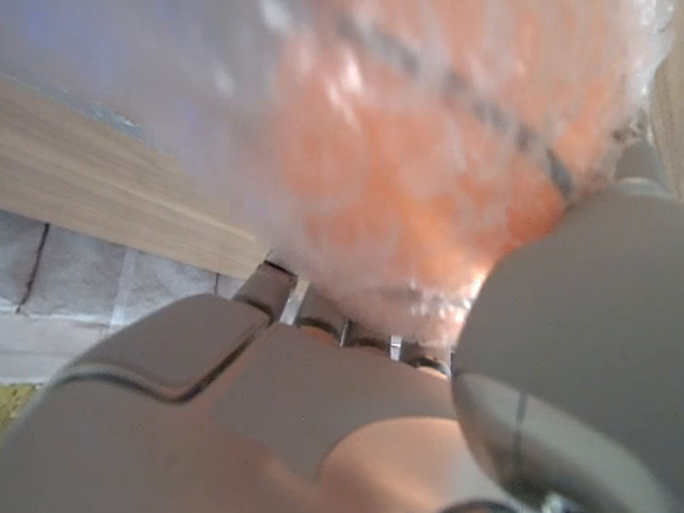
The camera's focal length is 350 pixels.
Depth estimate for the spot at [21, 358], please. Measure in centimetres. Approximately 37.8 centimetres
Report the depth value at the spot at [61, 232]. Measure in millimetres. Approximately 423 millimetres
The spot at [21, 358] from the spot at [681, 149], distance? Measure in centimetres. Approximately 54.7 centimetres
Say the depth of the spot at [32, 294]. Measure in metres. Approximately 0.394 metres
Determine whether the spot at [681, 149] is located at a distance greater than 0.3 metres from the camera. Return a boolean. False
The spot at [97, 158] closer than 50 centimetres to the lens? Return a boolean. True
